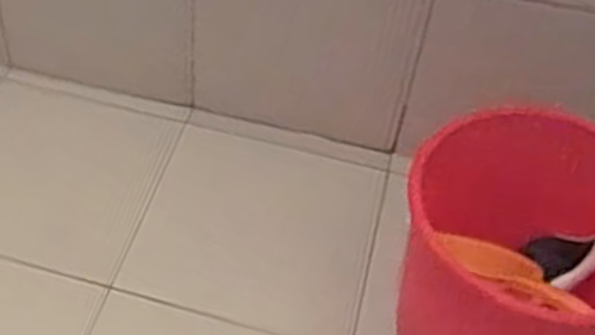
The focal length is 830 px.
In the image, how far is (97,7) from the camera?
1.184 meters

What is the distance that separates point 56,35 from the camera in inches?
48.42

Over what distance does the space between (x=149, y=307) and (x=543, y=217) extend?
480 millimetres

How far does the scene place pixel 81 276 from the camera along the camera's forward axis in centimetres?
105.4

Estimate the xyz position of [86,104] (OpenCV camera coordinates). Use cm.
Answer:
(-32.4, -9.6, 124.9)

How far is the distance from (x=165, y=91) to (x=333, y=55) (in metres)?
0.274

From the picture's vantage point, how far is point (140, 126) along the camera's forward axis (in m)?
1.235

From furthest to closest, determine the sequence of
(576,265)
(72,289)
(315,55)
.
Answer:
(315,55) → (72,289) → (576,265)

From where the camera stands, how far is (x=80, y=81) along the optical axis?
1.272m

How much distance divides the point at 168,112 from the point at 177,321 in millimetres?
355

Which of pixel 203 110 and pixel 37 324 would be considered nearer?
pixel 37 324

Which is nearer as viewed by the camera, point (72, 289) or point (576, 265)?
point (576, 265)

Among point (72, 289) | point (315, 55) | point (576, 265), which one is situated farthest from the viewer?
point (315, 55)

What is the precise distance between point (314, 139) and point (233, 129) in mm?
126

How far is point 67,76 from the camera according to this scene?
4.166 ft

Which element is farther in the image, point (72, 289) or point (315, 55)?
point (315, 55)

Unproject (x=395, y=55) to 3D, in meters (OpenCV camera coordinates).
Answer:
(0.129, -0.150, 1.133)

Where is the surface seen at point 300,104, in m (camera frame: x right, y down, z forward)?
(0.003, -0.093, 1.232)

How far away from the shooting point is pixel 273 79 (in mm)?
1217

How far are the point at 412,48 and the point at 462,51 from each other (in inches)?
2.51

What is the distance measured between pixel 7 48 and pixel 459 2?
680 mm

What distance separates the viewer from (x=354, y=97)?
3.935 ft

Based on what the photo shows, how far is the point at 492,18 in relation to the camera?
1037 mm
